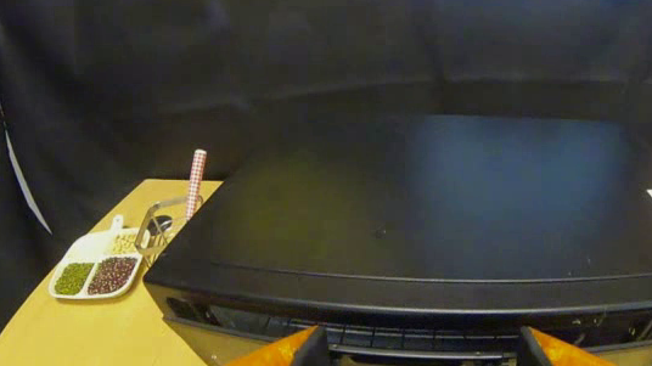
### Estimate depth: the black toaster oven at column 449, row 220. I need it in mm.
187 mm, roughly.

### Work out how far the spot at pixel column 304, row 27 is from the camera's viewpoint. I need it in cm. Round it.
It's 51 cm away.

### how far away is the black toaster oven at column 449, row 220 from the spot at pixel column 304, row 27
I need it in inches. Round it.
About 17 in, straight-line.

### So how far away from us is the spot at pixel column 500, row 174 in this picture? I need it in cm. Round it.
Maybe 22 cm.

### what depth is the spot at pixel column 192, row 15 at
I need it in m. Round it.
It's roughly 0.52 m from the lens.

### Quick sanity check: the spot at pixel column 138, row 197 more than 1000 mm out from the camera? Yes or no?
No.

